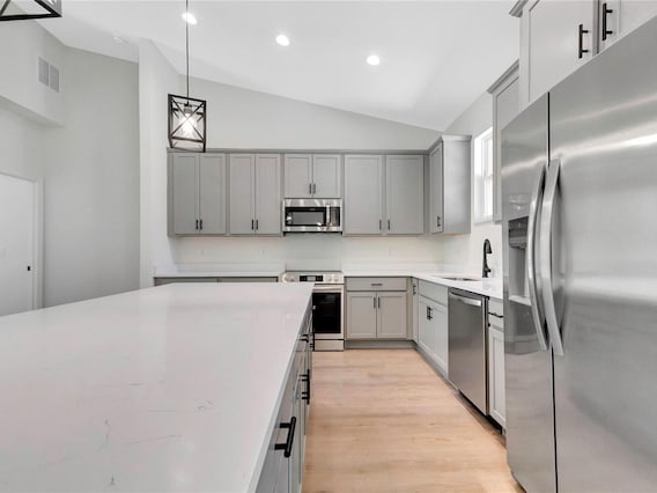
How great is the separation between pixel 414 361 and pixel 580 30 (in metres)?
3.24

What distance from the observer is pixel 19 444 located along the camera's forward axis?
0.44 m

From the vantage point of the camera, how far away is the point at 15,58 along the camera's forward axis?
13.3 ft

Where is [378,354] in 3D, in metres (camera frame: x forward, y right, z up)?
(4.18, 0.59, -1.26)

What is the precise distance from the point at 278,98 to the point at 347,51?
1.81 m

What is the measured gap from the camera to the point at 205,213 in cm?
474

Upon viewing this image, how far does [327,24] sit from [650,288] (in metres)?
3.20

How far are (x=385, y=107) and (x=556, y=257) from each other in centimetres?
382

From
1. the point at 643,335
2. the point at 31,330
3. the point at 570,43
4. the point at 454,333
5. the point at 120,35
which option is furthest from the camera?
the point at 120,35

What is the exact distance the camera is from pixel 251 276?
4.36m

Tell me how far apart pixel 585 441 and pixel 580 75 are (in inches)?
49.0

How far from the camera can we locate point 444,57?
317cm

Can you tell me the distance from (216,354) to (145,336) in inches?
12.2

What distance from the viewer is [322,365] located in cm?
379

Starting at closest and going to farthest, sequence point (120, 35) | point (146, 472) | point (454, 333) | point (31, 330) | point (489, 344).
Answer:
point (146, 472) < point (31, 330) < point (489, 344) < point (454, 333) < point (120, 35)

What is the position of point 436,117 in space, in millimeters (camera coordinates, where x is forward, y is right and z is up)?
(4558, 1387, 1647)

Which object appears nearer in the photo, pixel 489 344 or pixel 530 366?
pixel 530 366

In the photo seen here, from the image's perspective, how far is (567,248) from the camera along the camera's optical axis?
1231 mm

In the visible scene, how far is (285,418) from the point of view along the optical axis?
2.73 ft

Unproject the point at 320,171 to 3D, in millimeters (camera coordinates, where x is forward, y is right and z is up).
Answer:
(4718, -92, 974)

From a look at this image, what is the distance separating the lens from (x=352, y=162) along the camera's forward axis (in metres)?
4.71

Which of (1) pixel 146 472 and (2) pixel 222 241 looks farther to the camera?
(2) pixel 222 241

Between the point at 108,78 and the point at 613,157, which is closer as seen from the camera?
the point at 613,157
